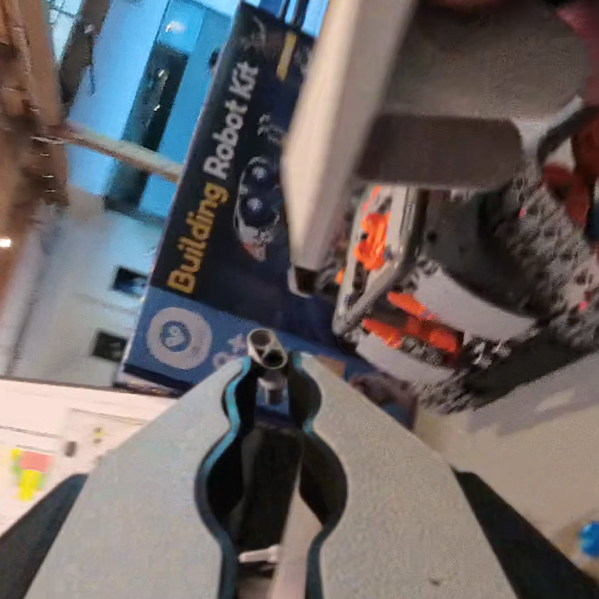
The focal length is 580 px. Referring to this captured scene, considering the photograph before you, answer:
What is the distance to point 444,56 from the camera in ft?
0.48

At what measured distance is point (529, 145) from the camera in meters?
0.27

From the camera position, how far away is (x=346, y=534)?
7.8 centimetres

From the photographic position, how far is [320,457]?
9.7cm

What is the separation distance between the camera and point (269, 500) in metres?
1.48

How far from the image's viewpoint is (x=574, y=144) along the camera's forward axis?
0.31 meters

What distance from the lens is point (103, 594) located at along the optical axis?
2.62 inches
